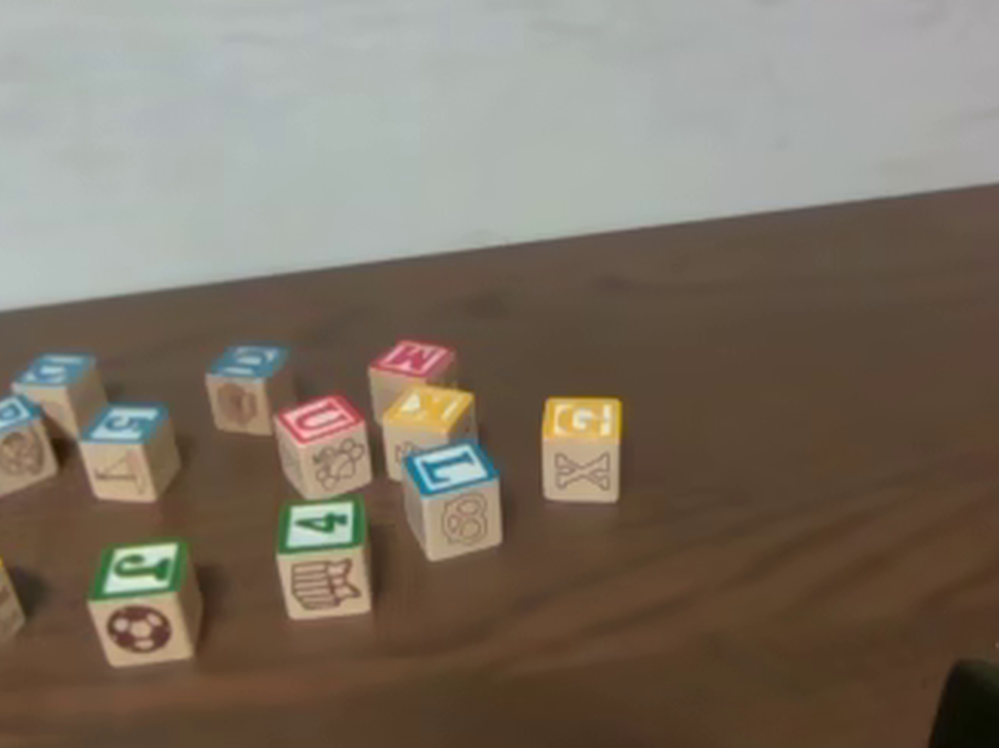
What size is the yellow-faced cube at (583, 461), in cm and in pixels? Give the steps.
True size ~ 4.0 cm
Edge pixels: (583, 400), (583, 501)
Size in pixels = 501 - 400 = 101 px
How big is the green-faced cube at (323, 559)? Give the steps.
True size ~ 4.0 cm
Edge pixels: (318, 503), (328, 616)
Size in pixels = sqrt((328 - 318)**2 + (616 - 503)**2) = 113 px
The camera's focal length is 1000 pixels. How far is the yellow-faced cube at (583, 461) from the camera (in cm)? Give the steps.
Depth = focal length * true size / size in pixels = 1000 * 4.0 / 101 = 39.6 cm
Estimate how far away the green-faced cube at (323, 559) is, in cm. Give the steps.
Depth = focal length * true size / size in pixels = 1000 * 4.0 / 113 = 35.4 cm
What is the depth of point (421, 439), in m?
0.41
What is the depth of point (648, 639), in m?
0.33
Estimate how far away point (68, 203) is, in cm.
59.0
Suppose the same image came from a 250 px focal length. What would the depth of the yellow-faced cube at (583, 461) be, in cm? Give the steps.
Depth = focal length * true size / size in pixels = 250 * 4.0 / 101 = 9.9 cm
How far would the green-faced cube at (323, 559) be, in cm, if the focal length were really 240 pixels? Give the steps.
Depth = focal length * true size / size in pixels = 240 * 4.0 / 113 = 8.5 cm
